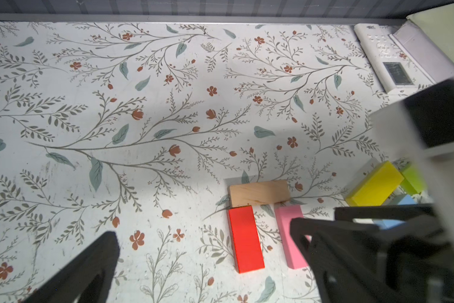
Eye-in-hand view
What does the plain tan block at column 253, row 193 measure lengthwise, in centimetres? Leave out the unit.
7.5
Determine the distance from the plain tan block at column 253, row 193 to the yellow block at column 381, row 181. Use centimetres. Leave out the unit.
18.1
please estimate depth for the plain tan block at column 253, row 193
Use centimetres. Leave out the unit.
24.7
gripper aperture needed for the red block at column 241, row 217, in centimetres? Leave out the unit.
2.9
